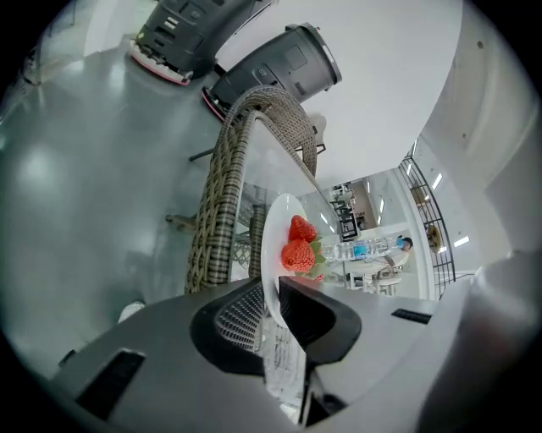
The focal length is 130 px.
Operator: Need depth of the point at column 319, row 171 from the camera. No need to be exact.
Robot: 2.51 m
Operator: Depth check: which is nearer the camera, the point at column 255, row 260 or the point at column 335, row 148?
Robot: The point at column 255, row 260
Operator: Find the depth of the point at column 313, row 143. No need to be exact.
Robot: 0.59 m
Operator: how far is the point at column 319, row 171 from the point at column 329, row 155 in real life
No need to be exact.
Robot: 0.45 m
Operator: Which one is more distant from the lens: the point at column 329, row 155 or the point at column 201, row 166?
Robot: The point at column 329, row 155
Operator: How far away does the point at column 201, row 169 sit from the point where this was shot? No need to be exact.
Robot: 0.72 m
